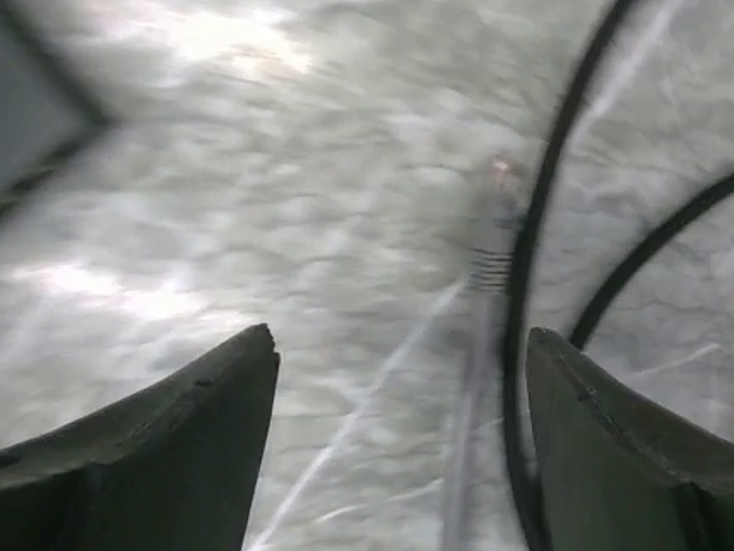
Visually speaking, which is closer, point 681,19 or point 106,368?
point 681,19

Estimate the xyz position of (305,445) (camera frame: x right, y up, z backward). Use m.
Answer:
(-0.021, -0.058, -0.234)

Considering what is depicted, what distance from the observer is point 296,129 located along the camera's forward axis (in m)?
0.21

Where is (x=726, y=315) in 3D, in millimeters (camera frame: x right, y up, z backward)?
(122, -14, -220)

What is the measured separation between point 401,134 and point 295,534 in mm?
143

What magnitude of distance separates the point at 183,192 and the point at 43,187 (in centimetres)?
4.4

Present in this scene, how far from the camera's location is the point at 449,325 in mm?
224

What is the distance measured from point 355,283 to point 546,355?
0.354ft

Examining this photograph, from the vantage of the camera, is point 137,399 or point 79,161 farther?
point 79,161

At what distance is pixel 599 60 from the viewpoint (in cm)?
20.5

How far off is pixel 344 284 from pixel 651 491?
0.538 ft

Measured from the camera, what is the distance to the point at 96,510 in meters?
0.07

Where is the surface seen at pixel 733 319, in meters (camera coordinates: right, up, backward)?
(0.125, -0.015, -0.220)

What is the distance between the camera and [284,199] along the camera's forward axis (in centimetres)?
21.8

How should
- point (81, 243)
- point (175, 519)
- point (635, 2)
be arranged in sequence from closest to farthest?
1. point (175, 519)
2. point (635, 2)
3. point (81, 243)

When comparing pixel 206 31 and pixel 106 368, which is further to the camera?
pixel 106 368

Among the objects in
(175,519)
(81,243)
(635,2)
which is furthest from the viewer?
(81,243)

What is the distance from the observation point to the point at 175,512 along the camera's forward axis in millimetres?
91

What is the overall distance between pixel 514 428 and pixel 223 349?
13.0 cm

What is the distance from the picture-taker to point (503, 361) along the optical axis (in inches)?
8.82

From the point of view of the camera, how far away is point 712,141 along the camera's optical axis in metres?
0.21

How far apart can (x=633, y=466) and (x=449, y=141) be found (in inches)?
6.04

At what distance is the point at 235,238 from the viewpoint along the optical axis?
0.726 ft
